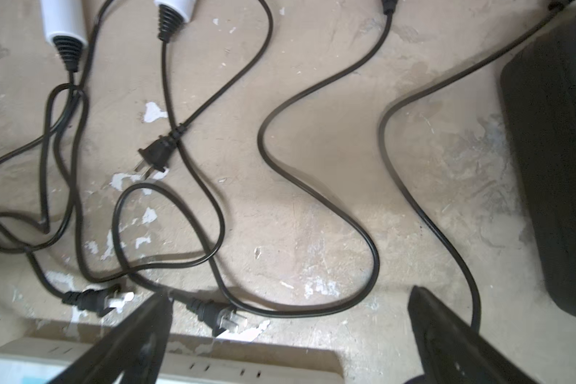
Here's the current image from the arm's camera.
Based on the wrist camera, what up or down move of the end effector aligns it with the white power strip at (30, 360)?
Down: 133 mm
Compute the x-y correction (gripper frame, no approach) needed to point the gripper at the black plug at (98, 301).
Left: 159 mm and down: 96 mm
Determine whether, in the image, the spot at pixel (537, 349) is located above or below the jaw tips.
Below
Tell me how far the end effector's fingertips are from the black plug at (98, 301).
Approx. 198 mm
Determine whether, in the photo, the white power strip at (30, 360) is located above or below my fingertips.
Below
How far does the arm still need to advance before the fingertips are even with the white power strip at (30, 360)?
Approx. 47 mm
